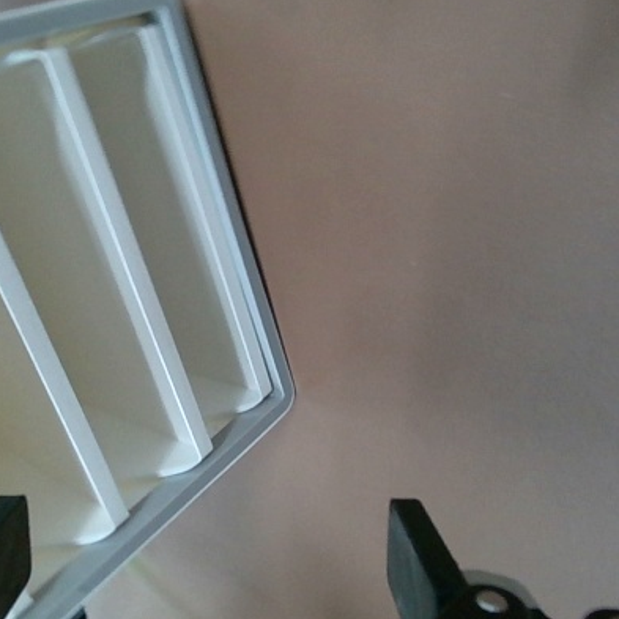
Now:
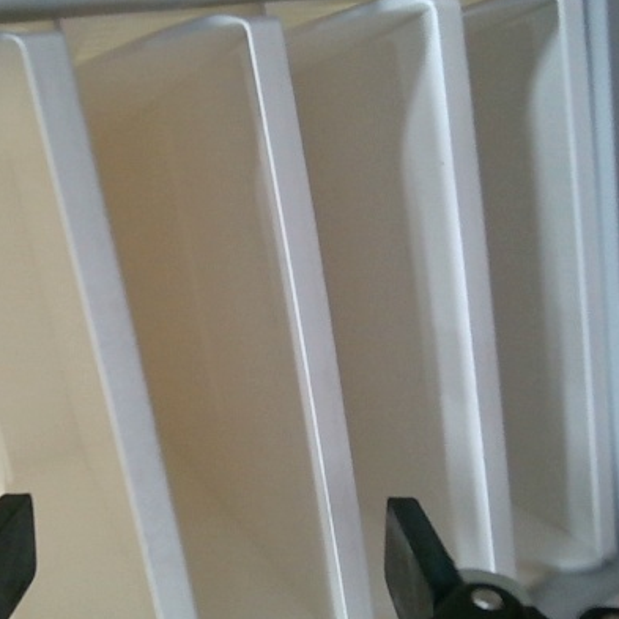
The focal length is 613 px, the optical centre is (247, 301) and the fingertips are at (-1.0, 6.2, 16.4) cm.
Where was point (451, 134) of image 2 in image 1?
[83, 144]
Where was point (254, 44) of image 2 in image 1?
out of view
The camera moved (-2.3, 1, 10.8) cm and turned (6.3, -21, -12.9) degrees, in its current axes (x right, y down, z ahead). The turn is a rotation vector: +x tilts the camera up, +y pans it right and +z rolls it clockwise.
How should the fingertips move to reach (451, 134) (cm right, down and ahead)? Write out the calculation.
Match in image 1: (83, 144)
Lens distortion: small
Without the rotation = (83, 144) rotated by (-6.3, 21, 12.9) degrees = (341, 210)
Disparity in x = 341 - 451 = -110 px
Pixels from centre = 341 - 247 = 94 px
Depth = (focal length * move right - pixels from centre * move ahead) / disparity = (613 * (-2.3) - 94 * 10.8) / (-110) = (-1409.9 - 1015.2) / (-110) = -2425.1 / (-110) = 22.0 cm
Right of the camera = (x - centre x) * depth / focal length = (451 - 247) * 22.0 / 613 = 7.3 cm
Down from the camera = (y - centre y) * depth / focal length = (134 - 301) * 22.0 / 613 = -6.0 cm
Offset = (right, down, depth) - fingertips = (7.3, -6.0, 22.0) - (-1.0, 6.2, 16.4) = (8.3, -12.2, 5.6) cm
Between the fingers? no
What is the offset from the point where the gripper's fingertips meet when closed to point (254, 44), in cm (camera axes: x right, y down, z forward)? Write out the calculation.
Match in image 1: out of view, so can't triangulate
Depth by eye ~ 18.7 cm
Right of the camera = (x - centre x) * depth / focal length = (254 - 247) * 18.7 / 613 = 0.2 cm
Down from the camera = (y - centre y) * depth / focal length = (44 - 301) * 18.7 / 613 = -7.8 cm
Offset = (right, down, depth) - fingertips = (0.2, -7.8, 18.7) - (-1.0, 6.2, 16.4) = (1.2, -14.0, 2.3) cm
Between the fingers? no
